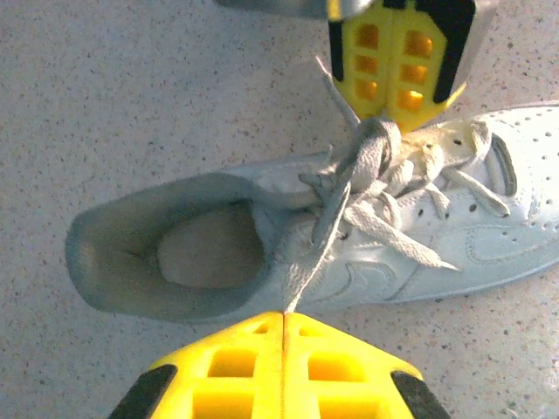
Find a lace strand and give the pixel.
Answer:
(307, 262)

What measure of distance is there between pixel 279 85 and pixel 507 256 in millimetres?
191

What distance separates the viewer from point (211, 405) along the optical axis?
60 mm

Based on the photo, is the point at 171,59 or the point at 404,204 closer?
the point at 404,204

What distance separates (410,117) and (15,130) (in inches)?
14.24

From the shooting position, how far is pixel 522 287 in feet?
0.662

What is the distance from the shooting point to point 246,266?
24.2cm

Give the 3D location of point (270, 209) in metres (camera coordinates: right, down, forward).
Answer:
(-0.004, 0.000, 0.146)

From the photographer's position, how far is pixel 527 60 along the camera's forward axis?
22.3cm

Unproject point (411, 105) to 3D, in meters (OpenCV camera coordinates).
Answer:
(0.054, -0.043, 0.139)

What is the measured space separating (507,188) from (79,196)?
30.9cm

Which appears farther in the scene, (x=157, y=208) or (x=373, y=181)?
(x=157, y=208)

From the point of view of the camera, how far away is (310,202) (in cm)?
13.1

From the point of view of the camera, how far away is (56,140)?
31.0cm

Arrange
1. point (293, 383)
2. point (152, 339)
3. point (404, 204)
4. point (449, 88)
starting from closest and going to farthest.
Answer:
1. point (293, 383)
2. point (449, 88)
3. point (404, 204)
4. point (152, 339)

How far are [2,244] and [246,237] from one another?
0.236 metres

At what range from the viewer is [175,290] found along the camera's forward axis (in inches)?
6.31

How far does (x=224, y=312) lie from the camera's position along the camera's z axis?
15.5cm
